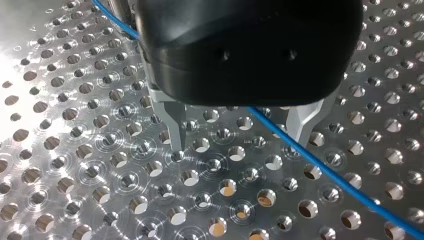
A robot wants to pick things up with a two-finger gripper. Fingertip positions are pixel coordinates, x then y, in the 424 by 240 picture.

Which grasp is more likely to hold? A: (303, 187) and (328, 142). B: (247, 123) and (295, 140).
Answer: A

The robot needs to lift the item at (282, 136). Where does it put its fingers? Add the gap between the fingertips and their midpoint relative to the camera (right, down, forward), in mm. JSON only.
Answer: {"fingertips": [[296, 182], [326, 140]], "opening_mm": 30, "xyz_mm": [50, 16, 158]}

